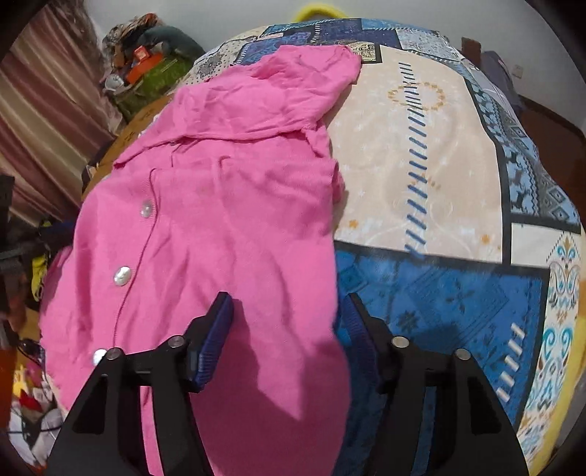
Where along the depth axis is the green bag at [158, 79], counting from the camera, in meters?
Looks like 1.029 m.

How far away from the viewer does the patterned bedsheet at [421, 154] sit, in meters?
Depth: 0.128 m.

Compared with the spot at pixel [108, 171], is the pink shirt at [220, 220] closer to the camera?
yep

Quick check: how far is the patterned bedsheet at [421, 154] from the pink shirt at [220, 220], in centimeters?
Looks like 14.4 cm.

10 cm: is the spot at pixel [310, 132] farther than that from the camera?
yep

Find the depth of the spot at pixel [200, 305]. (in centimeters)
I'd estimate 12.2 cm.

